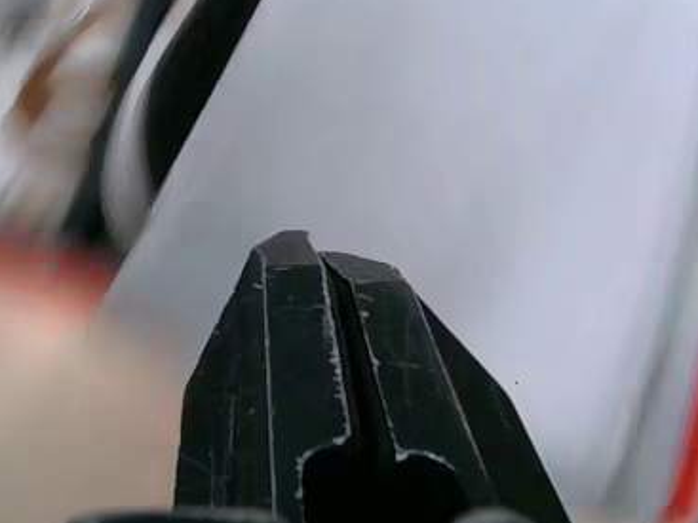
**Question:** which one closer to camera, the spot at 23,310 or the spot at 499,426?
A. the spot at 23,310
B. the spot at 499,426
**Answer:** B. the spot at 499,426

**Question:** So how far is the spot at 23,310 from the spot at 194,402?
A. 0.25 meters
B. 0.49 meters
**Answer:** A. 0.25 meters

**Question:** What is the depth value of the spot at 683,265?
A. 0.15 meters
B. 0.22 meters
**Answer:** B. 0.22 meters

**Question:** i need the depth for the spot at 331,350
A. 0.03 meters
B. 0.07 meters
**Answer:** B. 0.07 meters

